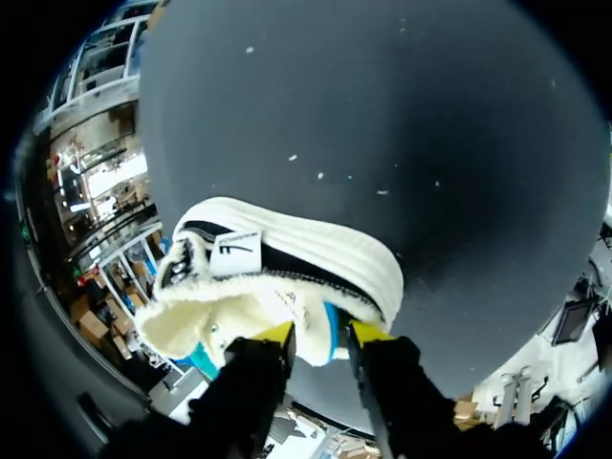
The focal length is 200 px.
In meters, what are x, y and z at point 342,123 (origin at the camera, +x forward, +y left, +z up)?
(0.094, -0.013, 0.066)

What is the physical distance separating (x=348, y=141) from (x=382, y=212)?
45 millimetres

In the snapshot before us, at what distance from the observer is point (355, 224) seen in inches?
4.83

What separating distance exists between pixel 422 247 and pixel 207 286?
4.83 inches

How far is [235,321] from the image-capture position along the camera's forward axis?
0.496 feet

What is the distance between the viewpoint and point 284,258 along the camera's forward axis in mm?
113

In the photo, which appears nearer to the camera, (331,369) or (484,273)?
(484,273)

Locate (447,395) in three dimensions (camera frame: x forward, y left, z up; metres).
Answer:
(0.158, -0.161, -0.189)

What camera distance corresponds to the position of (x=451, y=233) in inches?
3.63

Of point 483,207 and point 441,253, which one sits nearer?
point 483,207

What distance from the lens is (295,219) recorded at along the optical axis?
143mm

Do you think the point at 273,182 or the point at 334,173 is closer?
the point at 334,173

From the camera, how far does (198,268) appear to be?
0.112 meters

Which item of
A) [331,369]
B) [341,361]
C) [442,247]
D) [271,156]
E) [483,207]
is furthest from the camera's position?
[331,369]

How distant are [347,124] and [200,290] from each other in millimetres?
120

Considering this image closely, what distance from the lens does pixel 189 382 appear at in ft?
9.396

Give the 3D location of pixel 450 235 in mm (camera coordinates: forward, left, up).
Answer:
(93, -72, 5)

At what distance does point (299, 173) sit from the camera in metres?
0.125

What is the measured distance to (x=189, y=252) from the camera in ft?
0.440

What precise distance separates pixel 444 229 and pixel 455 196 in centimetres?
2.0

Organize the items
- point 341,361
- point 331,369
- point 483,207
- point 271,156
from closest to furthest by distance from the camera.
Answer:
1. point 483,207
2. point 271,156
3. point 341,361
4. point 331,369

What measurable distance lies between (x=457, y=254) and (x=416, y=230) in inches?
1.15

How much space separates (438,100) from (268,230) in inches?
4.97
